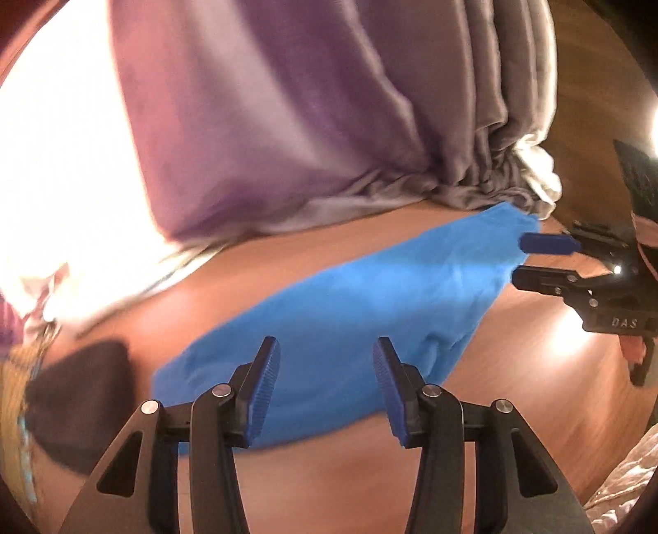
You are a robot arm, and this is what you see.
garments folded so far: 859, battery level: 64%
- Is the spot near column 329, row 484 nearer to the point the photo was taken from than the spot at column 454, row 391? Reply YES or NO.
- YES
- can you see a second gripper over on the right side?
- yes, there's one there
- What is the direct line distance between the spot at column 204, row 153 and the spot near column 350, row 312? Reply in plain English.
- Looks like 27.4 cm.
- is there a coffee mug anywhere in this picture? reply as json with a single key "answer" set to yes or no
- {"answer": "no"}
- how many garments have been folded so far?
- 859 garments have been folded so far.
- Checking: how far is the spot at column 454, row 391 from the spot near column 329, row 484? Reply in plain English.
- approx 15.6 cm
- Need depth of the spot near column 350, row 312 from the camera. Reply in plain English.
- 30.0 cm.
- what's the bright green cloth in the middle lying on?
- the cloth in the middle is actually blue, and it's lying on a brown, wood-like surface.
